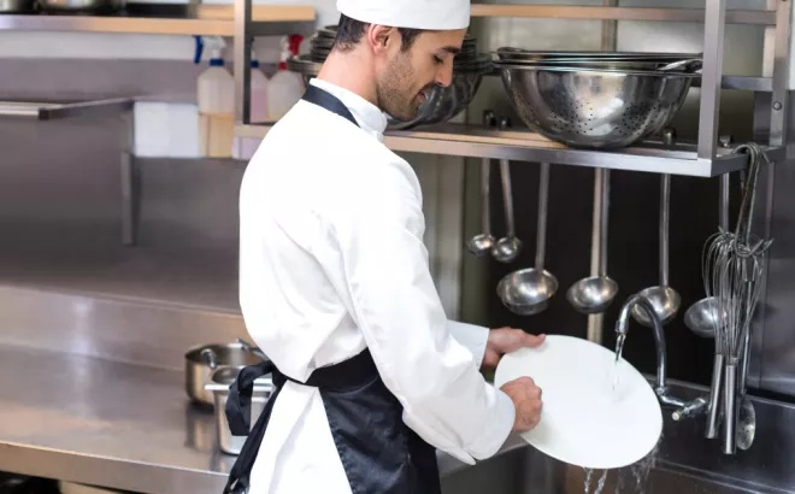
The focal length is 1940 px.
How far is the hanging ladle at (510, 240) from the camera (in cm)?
386.2
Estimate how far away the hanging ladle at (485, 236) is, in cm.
394.3
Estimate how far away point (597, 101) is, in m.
3.240
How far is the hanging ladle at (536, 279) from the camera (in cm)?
377.4
